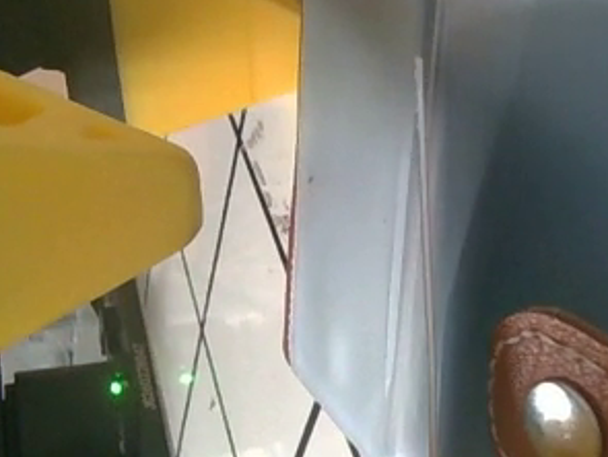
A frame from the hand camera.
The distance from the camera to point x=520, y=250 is 9.7 centimetres.
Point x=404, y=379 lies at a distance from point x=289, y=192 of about 11.9 centimetres.
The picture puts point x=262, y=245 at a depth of 26.0 centimetres.
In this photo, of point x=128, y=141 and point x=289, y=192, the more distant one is point x=289, y=192.
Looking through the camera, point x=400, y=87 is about 11.9 centimetres away.
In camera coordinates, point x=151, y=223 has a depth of 12.3 centimetres.
